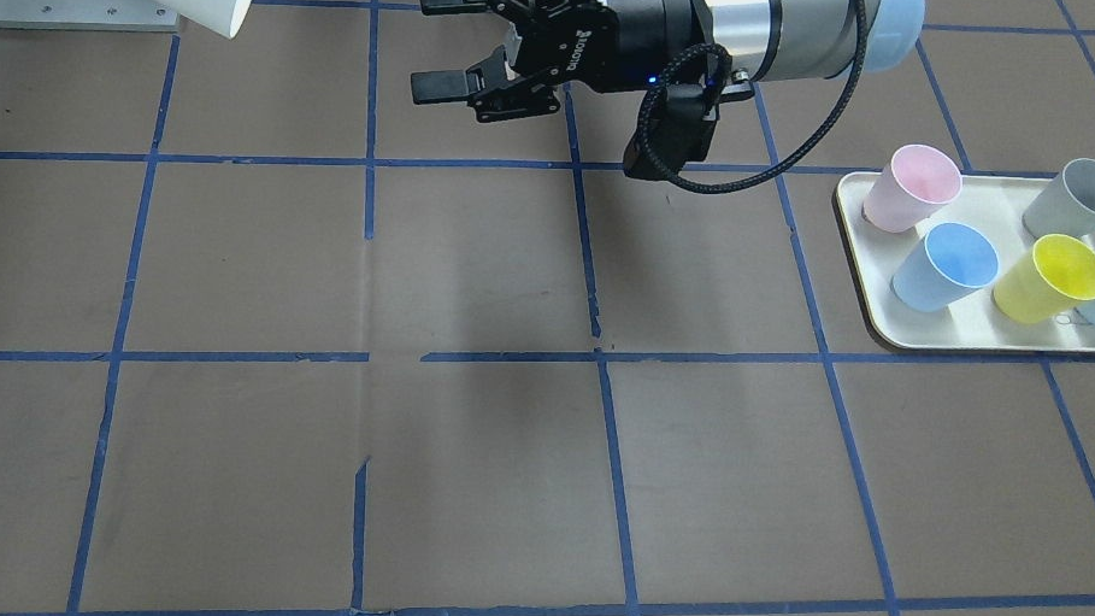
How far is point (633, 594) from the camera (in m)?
0.752
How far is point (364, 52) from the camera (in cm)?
104.4
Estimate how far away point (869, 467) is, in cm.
82.0
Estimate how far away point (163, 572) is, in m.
0.744
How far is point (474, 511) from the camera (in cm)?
78.3
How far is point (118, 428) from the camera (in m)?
0.802
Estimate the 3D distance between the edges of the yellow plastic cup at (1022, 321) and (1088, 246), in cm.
10.1
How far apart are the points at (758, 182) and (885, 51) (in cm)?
46.8
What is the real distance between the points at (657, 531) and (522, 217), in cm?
35.3
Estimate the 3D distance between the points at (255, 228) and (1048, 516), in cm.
83.9
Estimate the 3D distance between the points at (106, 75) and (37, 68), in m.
0.085
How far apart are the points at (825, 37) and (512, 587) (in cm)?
52.3
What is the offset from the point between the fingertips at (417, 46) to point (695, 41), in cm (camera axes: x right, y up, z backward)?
17.1, 0.1, 0.8
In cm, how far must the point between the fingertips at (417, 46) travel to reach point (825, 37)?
25.4
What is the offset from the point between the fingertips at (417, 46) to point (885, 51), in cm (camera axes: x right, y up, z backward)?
29.8, -0.1, -1.0
